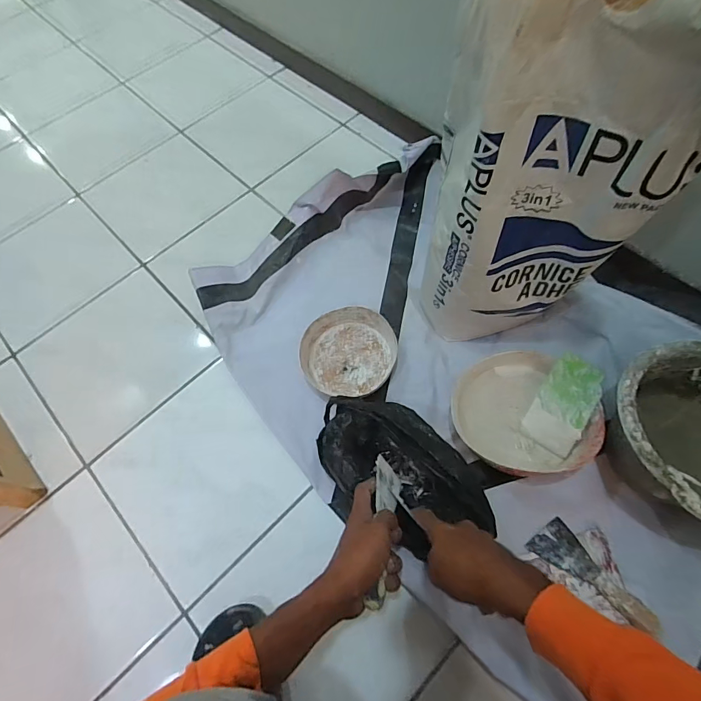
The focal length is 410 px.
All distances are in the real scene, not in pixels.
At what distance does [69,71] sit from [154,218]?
28.68 inches

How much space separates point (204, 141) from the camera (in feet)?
3.424

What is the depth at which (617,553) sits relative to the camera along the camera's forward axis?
0.573 meters

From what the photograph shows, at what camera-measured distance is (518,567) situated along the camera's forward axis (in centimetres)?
36.8

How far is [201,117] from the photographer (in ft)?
3.555

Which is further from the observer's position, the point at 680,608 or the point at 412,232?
the point at 412,232

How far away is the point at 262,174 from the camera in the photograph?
3.251 ft

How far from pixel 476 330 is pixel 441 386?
0.406 feet

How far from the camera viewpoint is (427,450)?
574 mm

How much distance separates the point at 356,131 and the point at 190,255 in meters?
0.509

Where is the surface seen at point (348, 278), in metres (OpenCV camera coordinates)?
(-0.005, -0.146, 0.828)

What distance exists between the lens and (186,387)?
0.745m

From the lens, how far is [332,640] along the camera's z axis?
0.587 m

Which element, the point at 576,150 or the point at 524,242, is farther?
the point at 524,242

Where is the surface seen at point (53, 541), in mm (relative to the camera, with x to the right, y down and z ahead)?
(-473, 304, 651)

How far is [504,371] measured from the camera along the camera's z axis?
68.2 centimetres

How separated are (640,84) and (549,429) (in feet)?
1.514

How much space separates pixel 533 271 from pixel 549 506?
0.357 meters

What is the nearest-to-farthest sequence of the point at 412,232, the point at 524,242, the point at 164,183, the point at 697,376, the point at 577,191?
1. the point at 577,191
2. the point at 524,242
3. the point at 697,376
4. the point at 412,232
5. the point at 164,183

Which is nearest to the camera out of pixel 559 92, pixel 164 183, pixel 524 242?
pixel 559 92

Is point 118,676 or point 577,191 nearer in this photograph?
point 577,191

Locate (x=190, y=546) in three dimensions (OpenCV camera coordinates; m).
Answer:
(-0.255, 0.311, 0.650)

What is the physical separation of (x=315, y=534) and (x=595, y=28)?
0.688 meters
